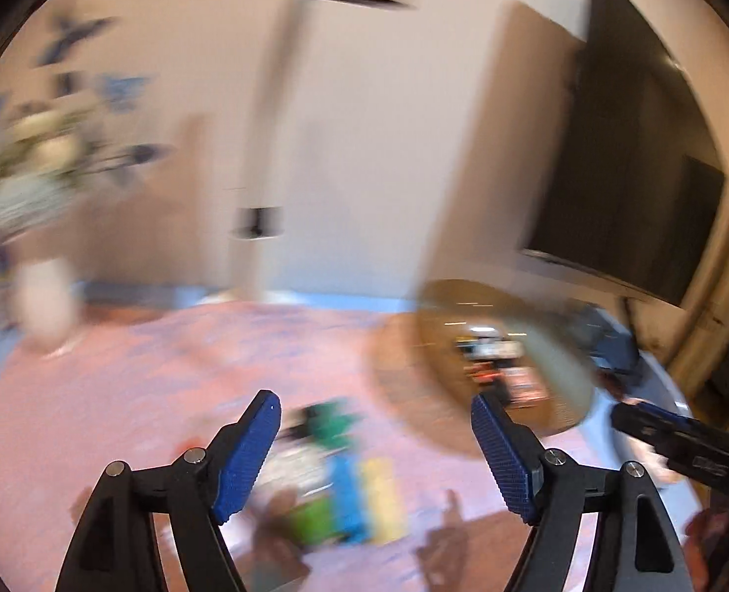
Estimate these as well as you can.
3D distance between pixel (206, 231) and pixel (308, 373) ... 9.7 inches.
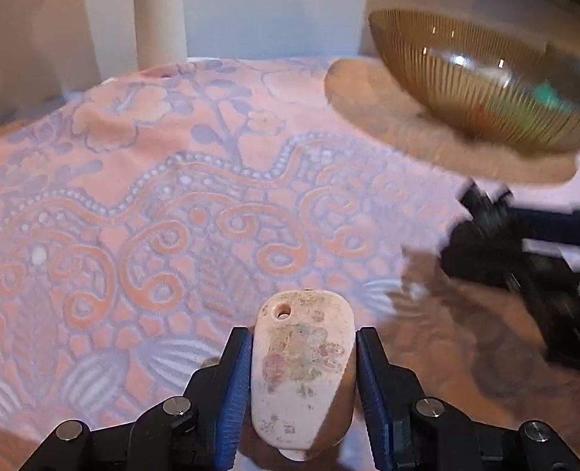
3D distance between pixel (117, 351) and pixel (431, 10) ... 20.9 inches.
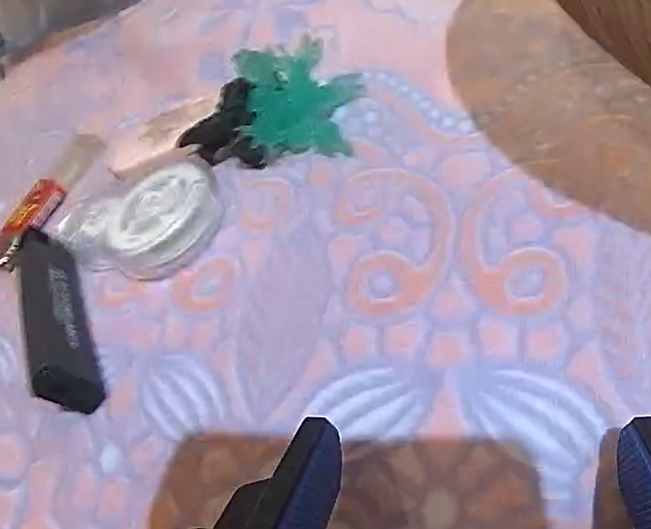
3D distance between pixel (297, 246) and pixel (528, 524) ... 4.2 inches.
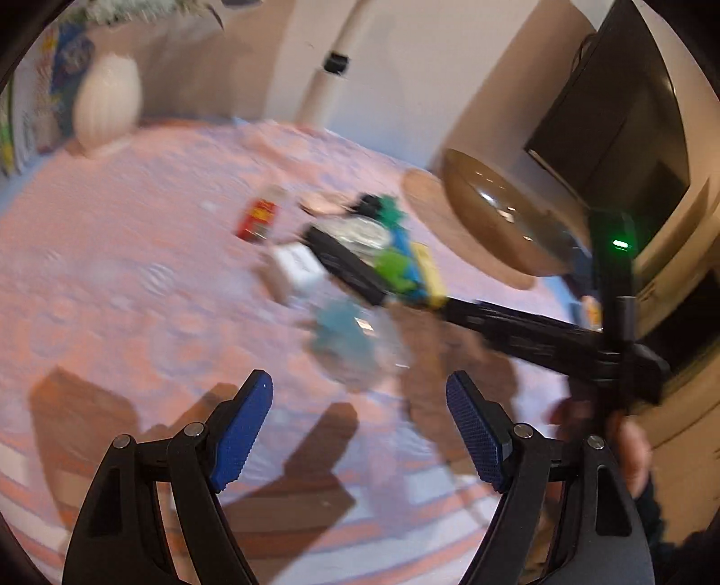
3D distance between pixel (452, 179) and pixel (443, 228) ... 2.6 inches.
